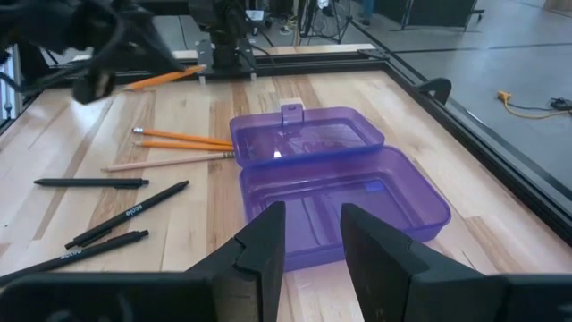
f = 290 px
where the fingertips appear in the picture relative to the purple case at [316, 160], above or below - Below.
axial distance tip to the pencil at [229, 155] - 310 mm.
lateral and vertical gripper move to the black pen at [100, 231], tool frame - 218 mm to the left and 126 mm down.
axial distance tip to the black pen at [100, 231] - 175 mm.
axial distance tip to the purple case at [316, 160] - 270 mm.
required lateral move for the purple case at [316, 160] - Right.
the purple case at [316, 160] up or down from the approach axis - Down.
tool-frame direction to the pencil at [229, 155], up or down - Down.
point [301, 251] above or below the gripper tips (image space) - Below.
